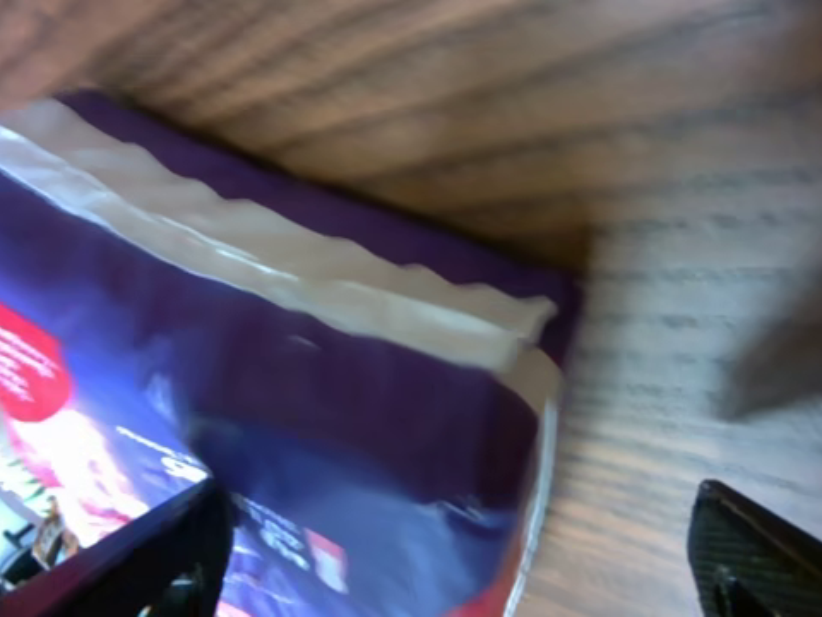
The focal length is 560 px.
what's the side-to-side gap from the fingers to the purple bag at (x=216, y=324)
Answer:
3.5 cm to the left
